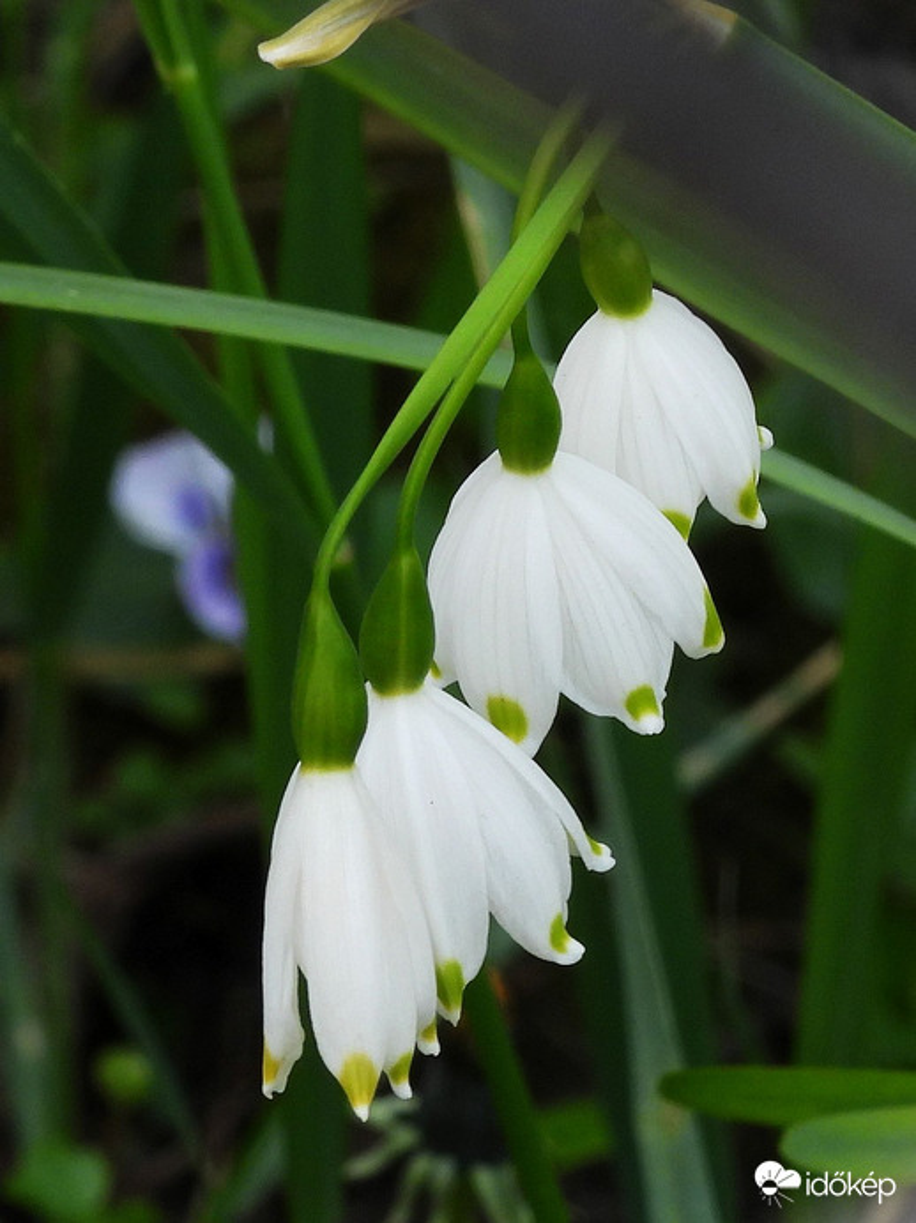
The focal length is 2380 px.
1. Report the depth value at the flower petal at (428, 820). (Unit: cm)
12.2
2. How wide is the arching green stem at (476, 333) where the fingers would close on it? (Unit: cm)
0.2
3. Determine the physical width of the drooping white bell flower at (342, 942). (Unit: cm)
0.8
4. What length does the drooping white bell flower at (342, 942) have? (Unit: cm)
1.8
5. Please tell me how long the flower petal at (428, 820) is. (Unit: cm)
1.7
